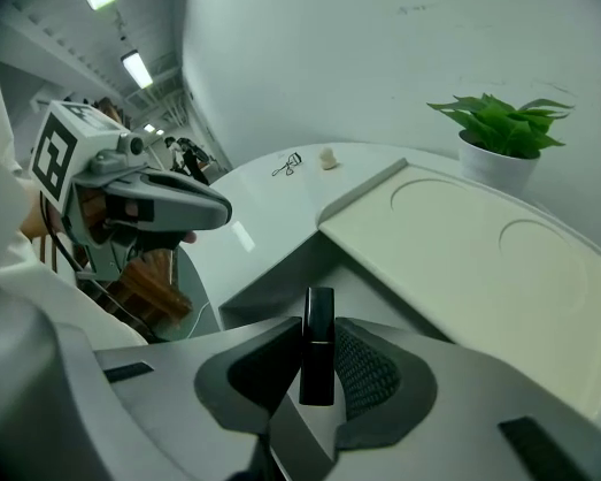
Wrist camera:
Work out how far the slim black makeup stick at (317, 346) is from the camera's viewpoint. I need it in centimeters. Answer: 10.8 centimeters
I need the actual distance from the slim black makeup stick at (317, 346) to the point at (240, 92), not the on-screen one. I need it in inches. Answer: 51.9 inches
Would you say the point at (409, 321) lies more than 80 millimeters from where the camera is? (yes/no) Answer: yes
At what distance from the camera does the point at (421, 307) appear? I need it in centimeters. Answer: 8.3 centimeters
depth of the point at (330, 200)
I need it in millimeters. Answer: 312 millimeters
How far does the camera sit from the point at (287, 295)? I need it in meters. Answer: 0.188 meters
